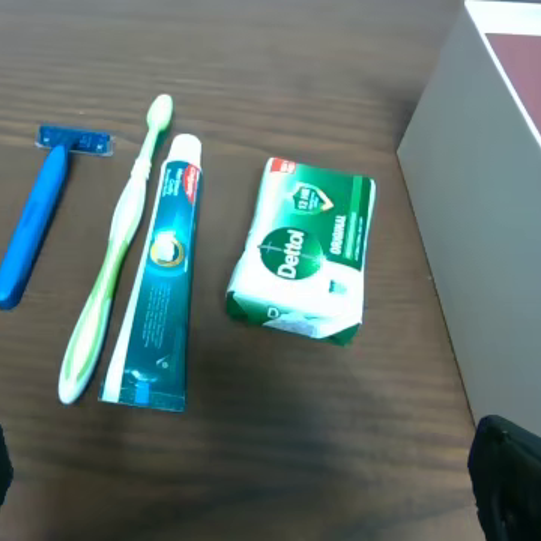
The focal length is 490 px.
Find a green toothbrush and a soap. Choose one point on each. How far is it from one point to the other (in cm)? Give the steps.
Green toothbrush: at (84, 344), depth ≈ 20.4 cm
Soap: at (295, 287), depth ≈ 20.3 cm
Offset across the image ≈ 9.1 cm
Depth offset = 20.4 − 20.3 = 0.1 cm
Total distance = √(offset across the image² + depth offset²) = √(9.1² + 0.1²) = 9.1 cm
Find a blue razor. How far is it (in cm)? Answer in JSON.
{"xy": [65, 140], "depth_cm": 27.4}
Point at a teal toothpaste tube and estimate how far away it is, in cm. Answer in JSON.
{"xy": [145, 382], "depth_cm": 19.7}
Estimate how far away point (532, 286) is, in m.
0.17
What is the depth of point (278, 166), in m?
0.24
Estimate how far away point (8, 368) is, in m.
0.20
